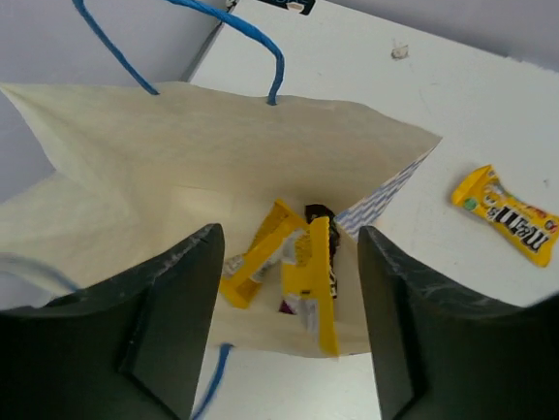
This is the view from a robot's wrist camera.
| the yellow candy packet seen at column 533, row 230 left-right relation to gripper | Right |
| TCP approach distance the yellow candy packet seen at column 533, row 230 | 16.4 cm |
